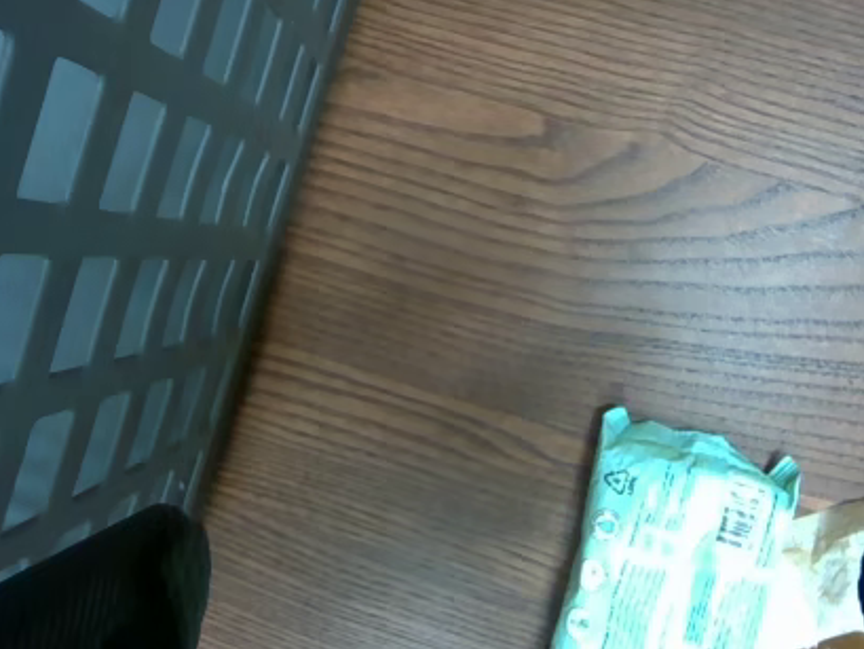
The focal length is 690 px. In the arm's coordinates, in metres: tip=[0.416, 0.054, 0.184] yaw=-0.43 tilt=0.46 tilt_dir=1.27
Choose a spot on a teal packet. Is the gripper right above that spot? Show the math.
Teal packet: at (687, 514)
Where the gripper would land: (551, 386)
Offset right in the picture: about 0.052 m
Offset up in the picture: about -0.046 m
Picture right, in the arm's axes = (cos(yaw), sin(yaw)) = (cos(-0.43), sin(-0.43)) = (0.909, -0.417)
Picture up, in the arm's axes = (-sin(yaw), cos(yaw)) = (0.417, 0.909)
Move = offset right * picture right + offset up * picture up = 0.052 * (0.909, -0.417) + (-0.046) * (0.417, 0.909) = (0.028, -0.063) m
Goal = tip + move = (0.416, 0.054) + (0.028, -0.063) = (0.444, -0.009) m
Length of the move = sqrt(0.028^2 + (-0.063)^2) = 0.069 m
Lined up (within 0.02 m)? 0.069 >= 0.02, so no
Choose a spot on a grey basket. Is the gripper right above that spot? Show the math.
Grey basket: at (91, 60)
Where the gripper would land: (551, 386)
Offset right in the picture: about -0.085 m
Offset up in the picture: about 0.079 m
Picture right, in the arm's axes = (cos(yaw), sin(yaw)) = (cos(-0.43), sin(-0.43)) = (0.909, -0.417)
Picture up, in the arm's axes = (-sin(yaw), cos(yaw)) = (0.417, 0.909)
Move = offset right * picture right + offset up * picture up = -0.085 * (0.909, -0.417) + 0.079 * (0.417, 0.909) = (-0.044, 0.107) m
Goal = tip + move = (0.416, 0.054) + (-0.044, 0.107) = (0.372, 0.161) m
Length of the move = sqrt((-0.044)^2 + 0.107^2) = 0.116 m
Lined up (within 0.02 m)? 0.116 >= 0.02, so no
